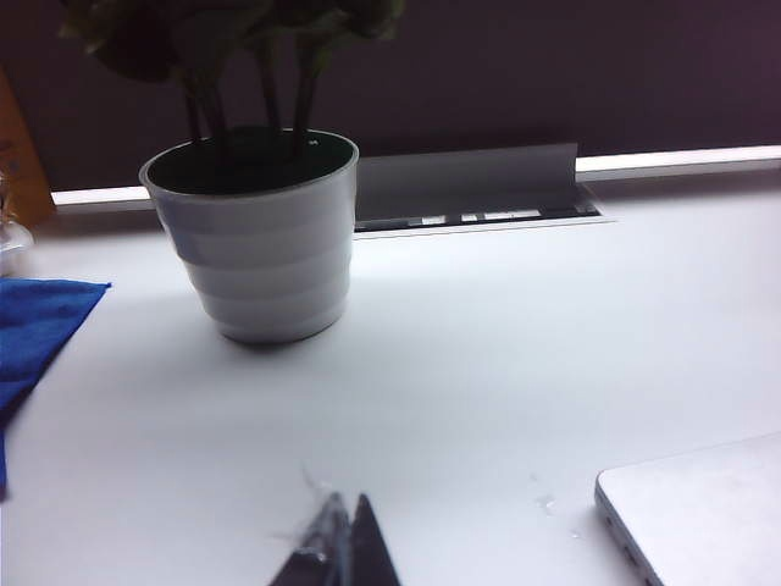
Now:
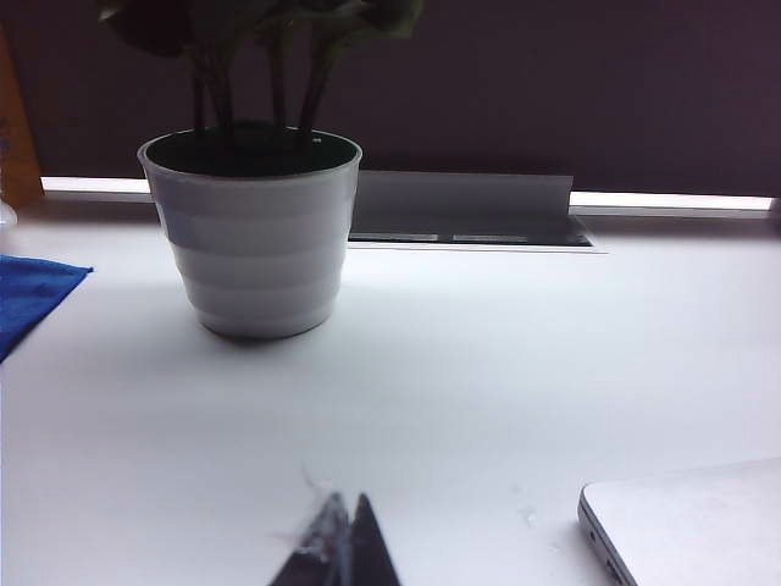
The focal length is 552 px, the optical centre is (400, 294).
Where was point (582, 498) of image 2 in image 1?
[597, 485]
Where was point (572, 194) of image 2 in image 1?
[578, 160]
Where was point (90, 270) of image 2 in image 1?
[109, 285]
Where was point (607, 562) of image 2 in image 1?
[624, 547]
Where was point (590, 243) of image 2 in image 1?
[598, 212]
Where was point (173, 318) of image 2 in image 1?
[193, 328]
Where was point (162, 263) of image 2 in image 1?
[177, 271]
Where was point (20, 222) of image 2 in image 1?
[36, 242]
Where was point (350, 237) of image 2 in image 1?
[357, 228]
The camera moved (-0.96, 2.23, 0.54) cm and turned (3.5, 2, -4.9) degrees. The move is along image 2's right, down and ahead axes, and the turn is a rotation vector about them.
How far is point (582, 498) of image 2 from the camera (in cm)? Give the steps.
In image 1: (597, 485)
Lens distortion: small
Corrected for the turn = (597, 485) rotated by (-3.5, -2, 4.9) degrees = (561, 537)
Disparity in y = 537 - 498 = 39 px
Pixels from centre = 537 - 294 = 243 px
Depth = (focal length × move down - pixels from centre × move ahead) / disparity = (552 × 2.23 - 243 × 0.54) / 39 = (1230.96 - 131.22) / 39 = 1099.74 / 39 = 28.2 cm
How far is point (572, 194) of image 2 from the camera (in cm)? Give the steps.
In image 1: (578, 160)
Lens distortion: small
Corrected for the turn = (578, 160) rotated by (-3.5, -2, 4.9) degrees = (564, 211)
Disparity in y = 211 - 194 = 17 px
Pixels from centre = 211 - 294 = -83 px
Depth = (focal length × move down - pixels from centre × move ahead) / disparity = (552 × 2.23 - (-83) × 0.54) / 17 = (1230.96 - (-44.82)) / 17 = 1275.78 / 17 = 75.0 cm
